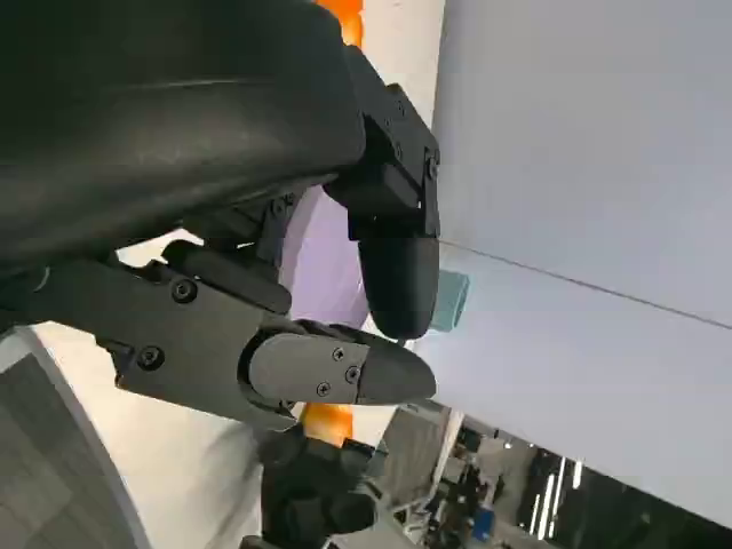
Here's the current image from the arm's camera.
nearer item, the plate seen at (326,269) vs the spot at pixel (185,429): the spot at pixel (185,429)
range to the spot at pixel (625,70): 47 cm
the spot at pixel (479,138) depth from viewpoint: 60 cm
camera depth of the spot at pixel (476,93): 58 cm
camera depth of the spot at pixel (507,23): 52 cm
